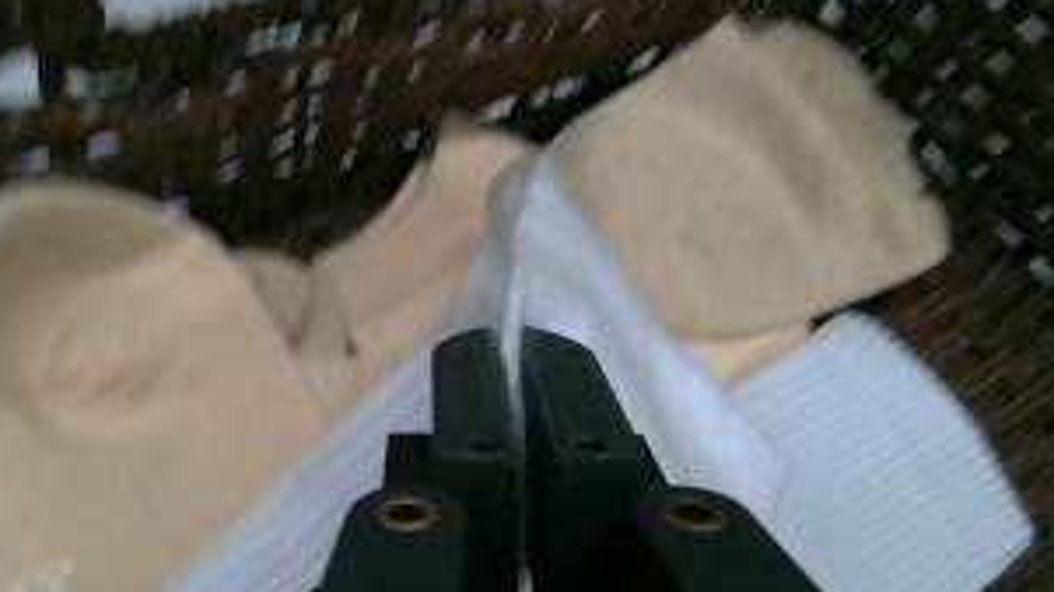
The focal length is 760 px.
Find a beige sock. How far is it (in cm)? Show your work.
Position in the image: (740, 169)
Opposite edges: (671, 61), (834, 306)
Span in the image = √((834 − 671)² + (306 − 61)²) = 294 px
Real span ≈ 7.9 cm
Distance = focal length × real span / span in the image = 760 × 7.9 / 294 = 20.4 cm
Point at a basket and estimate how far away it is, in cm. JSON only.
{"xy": [253, 110], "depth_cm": 16.2}
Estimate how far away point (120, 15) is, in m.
0.13
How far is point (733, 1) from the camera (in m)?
0.22
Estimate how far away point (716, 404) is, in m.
0.17
